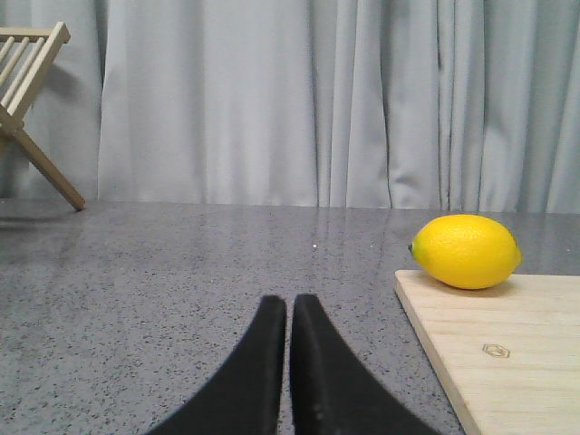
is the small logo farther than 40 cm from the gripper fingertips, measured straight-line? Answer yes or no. no
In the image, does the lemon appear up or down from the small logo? up
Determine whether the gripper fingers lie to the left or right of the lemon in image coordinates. left
